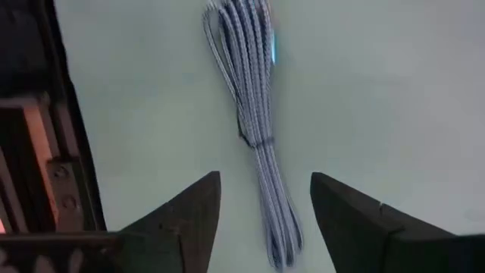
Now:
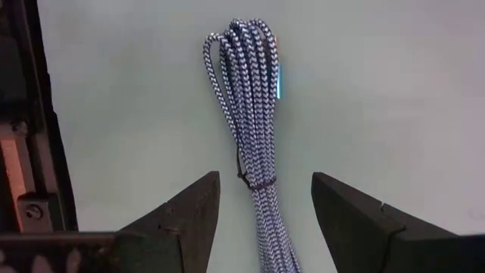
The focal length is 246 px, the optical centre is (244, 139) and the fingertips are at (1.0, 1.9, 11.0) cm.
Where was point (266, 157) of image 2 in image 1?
[264, 120]
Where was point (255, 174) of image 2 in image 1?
[254, 134]
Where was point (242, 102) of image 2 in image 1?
[241, 69]
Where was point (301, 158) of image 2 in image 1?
[297, 115]
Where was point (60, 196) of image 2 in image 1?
[81, 161]
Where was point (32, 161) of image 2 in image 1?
[55, 129]
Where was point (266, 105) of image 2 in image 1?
[261, 71]
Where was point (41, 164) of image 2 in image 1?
[63, 132]
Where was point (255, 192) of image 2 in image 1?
[255, 152]
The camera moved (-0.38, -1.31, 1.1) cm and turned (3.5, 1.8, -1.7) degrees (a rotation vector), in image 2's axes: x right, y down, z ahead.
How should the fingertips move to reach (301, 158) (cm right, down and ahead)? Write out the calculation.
In image 1: (297, 115)
Lens distortion: small
Without the rotation = (297, 115) rotated by (-3.5, -1.8, 1.7) degrees = (289, 132)
Shift in y = 132 - 158 = -26 px
Pixels from centre = 132 - 139 = -7 px
Depth = (focal length * move down - pixels from centre * move ahead) / shift = (246 * (-1.31) - (-7) * 1.1) / (-26) = (-322.26 - (-7.7)) / (-26) = -314.56 / (-26) = 12.1 cm
Right of the camera = (x - centre x) * depth / focal length = (301 - 244) * 12.1 / 246 = 2.8 cm
Down from the camera = (y - centre y) * depth / focal length = (158 - 139) * 12.1 / 246 = 0.9 cm
Offset = (right, down, depth) - fingertips = (2.8, 0.9, 12.1) - (1.0, 1.9, 11.0) = (1.8, -1.0, 1.1) cm
Between the fingers? maybe
